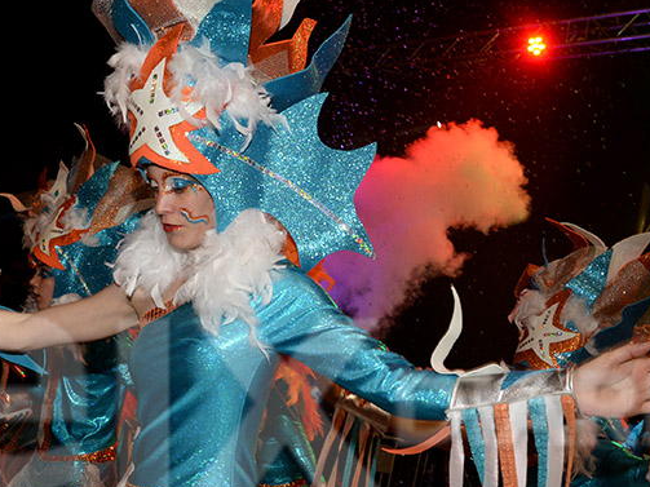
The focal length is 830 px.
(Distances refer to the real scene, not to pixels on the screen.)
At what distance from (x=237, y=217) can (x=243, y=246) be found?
12 centimetres

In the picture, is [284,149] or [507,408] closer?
[507,408]

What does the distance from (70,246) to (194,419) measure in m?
1.96

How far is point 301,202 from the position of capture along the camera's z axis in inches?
83.7

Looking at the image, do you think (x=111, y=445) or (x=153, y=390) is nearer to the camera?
(x=153, y=390)

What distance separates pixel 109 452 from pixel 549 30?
694cm

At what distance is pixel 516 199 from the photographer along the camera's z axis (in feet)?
23.6

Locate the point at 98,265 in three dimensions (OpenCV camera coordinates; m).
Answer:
(-0.98, 0.09, 3.51)

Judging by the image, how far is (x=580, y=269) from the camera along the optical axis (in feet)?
12.9

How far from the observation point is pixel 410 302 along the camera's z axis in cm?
813

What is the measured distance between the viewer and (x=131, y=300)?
216 centimetres

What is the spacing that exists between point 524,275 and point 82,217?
2.26 meters

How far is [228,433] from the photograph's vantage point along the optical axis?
1868 mm

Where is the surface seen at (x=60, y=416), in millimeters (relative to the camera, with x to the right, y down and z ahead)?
(-1108, 724, 3357)

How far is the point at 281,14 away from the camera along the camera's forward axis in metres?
2.41

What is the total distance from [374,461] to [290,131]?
6.59 feet

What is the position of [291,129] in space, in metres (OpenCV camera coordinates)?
(-0.09, -0.29, 2.15)

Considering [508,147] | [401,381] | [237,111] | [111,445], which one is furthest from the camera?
[508,147]

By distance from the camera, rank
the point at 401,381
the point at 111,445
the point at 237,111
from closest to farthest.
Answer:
the point at 401,381 → the point at 237,111 → the point at 111,445

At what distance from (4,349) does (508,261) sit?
7978 millimetres

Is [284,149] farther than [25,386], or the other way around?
[25,386]

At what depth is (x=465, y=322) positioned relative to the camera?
1148 cm

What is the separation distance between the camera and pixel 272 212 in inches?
83.0
